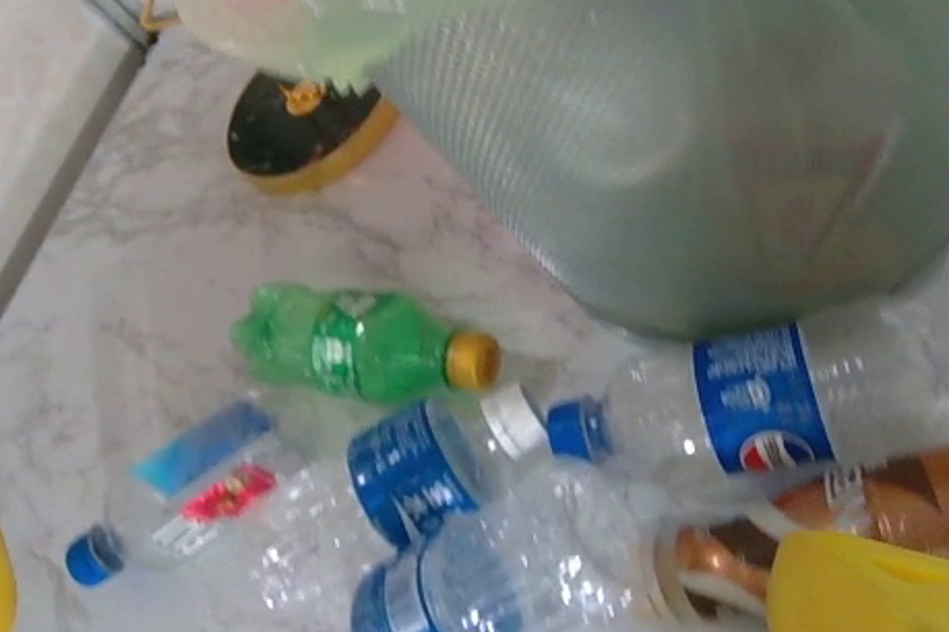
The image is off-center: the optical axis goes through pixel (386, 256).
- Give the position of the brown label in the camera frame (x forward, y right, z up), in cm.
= [27.2, 16.8, -8.4]
